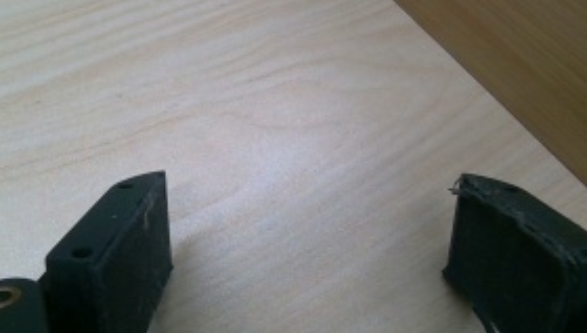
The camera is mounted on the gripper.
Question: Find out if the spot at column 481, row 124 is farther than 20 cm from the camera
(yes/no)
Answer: no

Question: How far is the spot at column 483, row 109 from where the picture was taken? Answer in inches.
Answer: 5.1 in

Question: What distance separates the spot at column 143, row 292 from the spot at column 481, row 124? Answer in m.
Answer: 0.097 m

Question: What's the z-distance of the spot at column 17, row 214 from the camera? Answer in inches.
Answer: 4.2 in

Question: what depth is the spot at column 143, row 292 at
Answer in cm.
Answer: 7.8 cm

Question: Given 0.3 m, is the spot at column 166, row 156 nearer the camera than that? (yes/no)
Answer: yes

